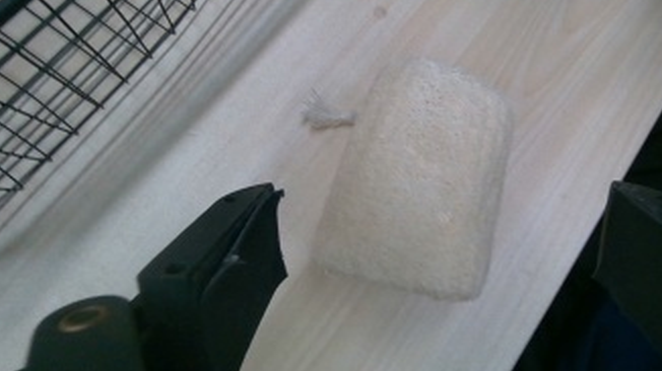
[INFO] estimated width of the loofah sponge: 5.6 centimetres
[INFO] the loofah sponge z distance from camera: 13.8 centimetres
